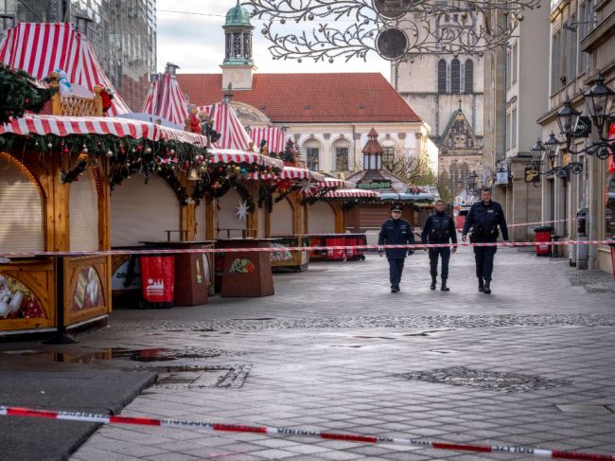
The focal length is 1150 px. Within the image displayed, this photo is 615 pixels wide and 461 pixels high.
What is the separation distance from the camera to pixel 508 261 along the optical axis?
3300 centimetres

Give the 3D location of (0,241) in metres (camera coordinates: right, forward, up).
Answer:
(-3.54, 13.30, -0.13)

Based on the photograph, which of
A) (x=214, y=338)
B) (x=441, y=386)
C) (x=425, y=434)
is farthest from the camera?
(x=214, y=338)

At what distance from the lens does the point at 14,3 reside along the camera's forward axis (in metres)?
33.4

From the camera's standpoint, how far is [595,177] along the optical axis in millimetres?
26344

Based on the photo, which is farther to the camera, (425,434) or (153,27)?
(153,27)

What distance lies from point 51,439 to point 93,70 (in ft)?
40.7

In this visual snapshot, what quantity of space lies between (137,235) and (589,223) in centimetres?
1170

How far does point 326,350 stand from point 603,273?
14861 millimetres

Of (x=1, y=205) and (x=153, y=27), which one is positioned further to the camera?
(x=153, y=27)

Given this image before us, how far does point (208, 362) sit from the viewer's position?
10.6 meters

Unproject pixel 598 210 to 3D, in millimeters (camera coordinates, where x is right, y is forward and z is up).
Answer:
(6538, 25953, 447)

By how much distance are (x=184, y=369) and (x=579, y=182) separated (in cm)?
2318

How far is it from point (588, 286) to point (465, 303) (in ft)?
13.1

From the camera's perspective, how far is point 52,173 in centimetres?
1336

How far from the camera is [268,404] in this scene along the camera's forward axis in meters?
8.14

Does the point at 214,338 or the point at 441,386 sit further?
the point at 214,338

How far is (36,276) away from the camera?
1309cm

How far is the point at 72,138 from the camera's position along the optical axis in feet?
42.7

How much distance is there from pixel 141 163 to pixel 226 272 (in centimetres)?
370

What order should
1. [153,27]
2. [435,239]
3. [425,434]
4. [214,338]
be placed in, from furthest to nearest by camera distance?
[153,27] → [435,239] → [214,338] → [425,434]

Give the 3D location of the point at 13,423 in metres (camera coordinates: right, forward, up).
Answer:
(-1.81, 7.10, -1.19)

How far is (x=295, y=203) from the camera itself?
33031 mm
